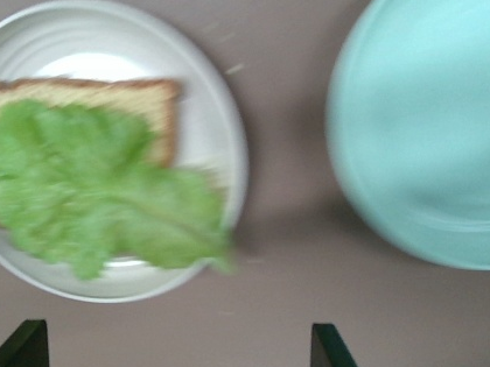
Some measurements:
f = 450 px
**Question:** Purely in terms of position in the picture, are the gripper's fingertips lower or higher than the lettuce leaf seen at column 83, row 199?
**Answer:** Lower.

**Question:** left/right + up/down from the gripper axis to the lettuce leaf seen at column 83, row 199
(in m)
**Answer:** 0.071 m left; 0.026 m up.

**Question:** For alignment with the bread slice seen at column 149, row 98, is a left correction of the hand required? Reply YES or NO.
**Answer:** YES.

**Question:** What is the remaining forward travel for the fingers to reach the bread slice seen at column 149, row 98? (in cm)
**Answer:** 12.8 cm.

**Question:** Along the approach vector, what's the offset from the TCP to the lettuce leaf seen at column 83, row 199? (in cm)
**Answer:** 12.7 cm.

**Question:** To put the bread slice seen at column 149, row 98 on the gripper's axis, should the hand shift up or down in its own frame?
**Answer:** Up.

